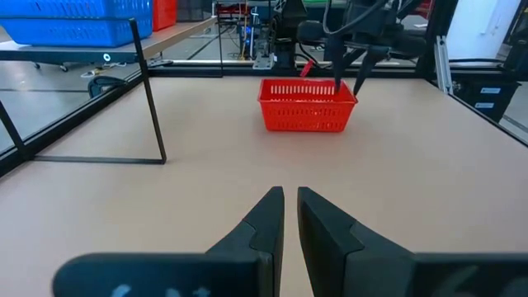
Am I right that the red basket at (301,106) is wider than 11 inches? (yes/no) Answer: no
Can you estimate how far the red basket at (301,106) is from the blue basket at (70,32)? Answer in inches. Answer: 13.1 inches
